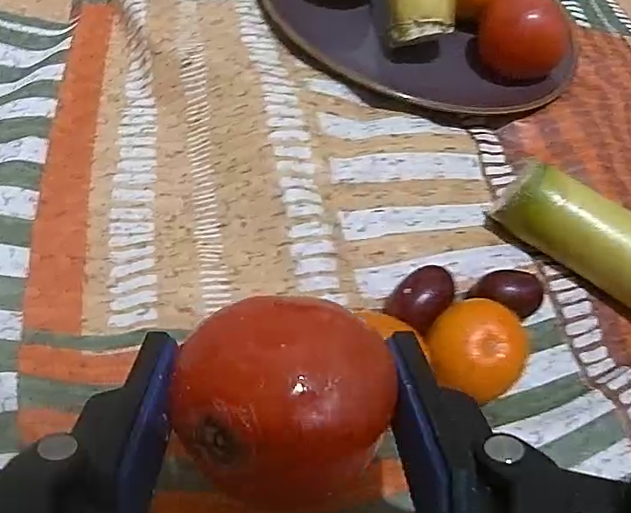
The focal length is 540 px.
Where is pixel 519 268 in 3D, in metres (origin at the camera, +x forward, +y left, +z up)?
(0.206, -0.082, -0.006)

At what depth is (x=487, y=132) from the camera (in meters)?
0.249

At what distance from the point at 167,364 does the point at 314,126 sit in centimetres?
13.9

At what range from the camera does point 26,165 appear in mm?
181

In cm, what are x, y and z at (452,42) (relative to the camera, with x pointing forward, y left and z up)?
(28.3, -8.0, 12.0)

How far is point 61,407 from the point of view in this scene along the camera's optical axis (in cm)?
14.2

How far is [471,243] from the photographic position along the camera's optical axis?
0.209 meters

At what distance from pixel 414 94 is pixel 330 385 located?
17.8 cm

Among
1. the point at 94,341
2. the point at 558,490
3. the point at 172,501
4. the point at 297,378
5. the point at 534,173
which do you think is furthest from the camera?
the point at 534,173

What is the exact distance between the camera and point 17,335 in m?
0.152

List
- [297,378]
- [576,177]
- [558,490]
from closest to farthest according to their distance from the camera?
[558,490], [297,378], [576,177]

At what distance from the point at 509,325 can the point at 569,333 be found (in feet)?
0.152

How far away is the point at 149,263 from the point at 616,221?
0.180 meters

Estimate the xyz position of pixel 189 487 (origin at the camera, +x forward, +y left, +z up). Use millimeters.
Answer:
(140, 35, -66)

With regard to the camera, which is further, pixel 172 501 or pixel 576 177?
pixel 576 177

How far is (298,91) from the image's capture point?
8.83 inches

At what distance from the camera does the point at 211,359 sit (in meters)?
0.097

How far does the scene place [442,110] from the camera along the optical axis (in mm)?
251

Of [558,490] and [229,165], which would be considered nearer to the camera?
[558,490]

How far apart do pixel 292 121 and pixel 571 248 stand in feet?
0.405

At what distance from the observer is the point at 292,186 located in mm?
201

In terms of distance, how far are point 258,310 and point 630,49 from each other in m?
0.364

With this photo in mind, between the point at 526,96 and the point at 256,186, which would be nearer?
the point at 256,186
